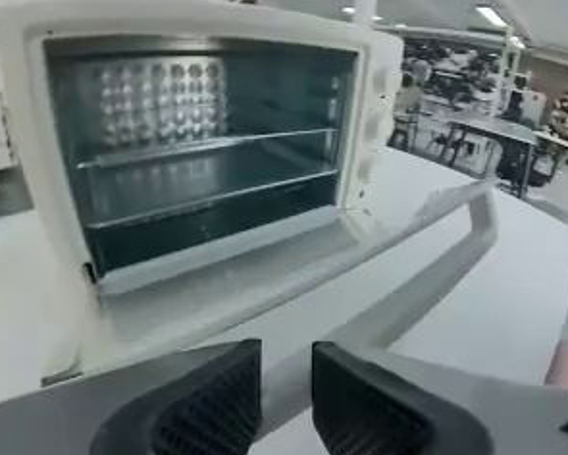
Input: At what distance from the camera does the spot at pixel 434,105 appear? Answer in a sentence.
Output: It's about 334.7 cm away.
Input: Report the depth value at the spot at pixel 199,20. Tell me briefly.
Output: Maybe 19.0 cm.
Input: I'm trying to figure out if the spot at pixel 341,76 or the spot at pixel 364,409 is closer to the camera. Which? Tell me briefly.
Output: The spot at pixel 364,409.
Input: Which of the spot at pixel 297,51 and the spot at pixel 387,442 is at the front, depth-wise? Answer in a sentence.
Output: The spot at pixel 387,442 is in front.
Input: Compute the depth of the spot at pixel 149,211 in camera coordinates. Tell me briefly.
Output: Somewhere near 26.8 cm.
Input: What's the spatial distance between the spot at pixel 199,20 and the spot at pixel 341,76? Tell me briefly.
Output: Roughly 20.1 cm.
